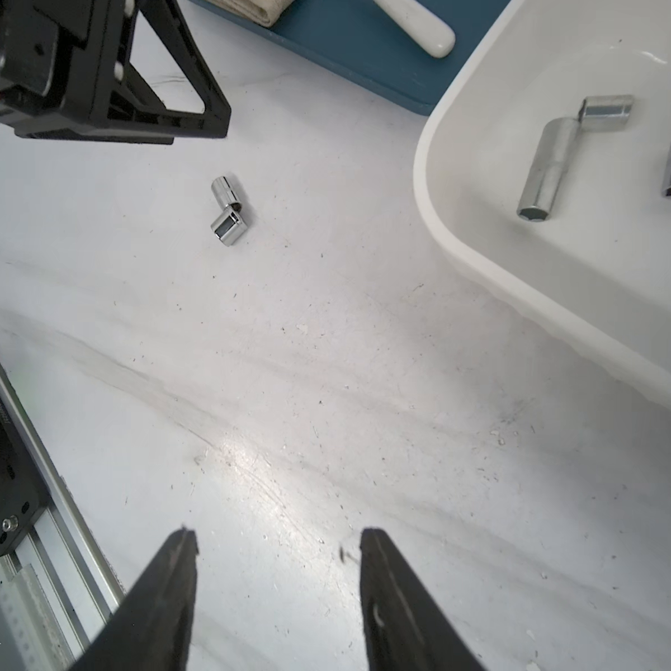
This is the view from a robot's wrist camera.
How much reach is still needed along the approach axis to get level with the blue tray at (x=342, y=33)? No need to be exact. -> approximately 0.28 meters
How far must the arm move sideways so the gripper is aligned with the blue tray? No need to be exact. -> right by 0.04 meters
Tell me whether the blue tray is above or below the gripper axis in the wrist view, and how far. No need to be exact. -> up by 0.15 meters
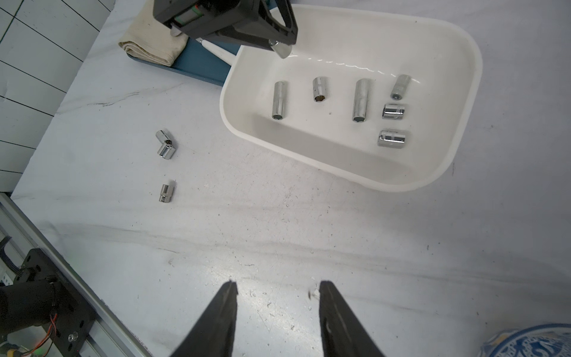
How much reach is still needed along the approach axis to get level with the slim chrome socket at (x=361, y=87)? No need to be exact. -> approximately 0.22 meters
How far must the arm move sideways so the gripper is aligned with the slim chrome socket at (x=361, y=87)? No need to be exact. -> right by 0.10 meters
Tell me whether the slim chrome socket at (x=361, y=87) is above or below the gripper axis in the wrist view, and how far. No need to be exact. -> up by 0.07 meters
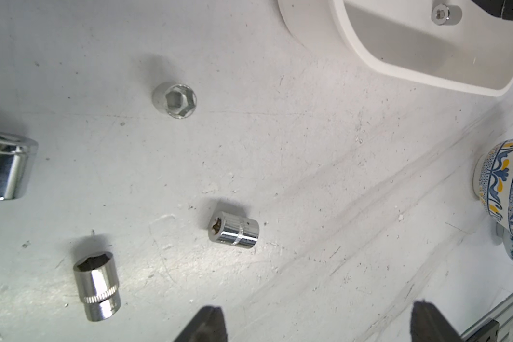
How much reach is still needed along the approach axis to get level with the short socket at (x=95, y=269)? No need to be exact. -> approximately 0.04 meters
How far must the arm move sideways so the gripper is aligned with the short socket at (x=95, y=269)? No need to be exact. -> left by 0.09 meters
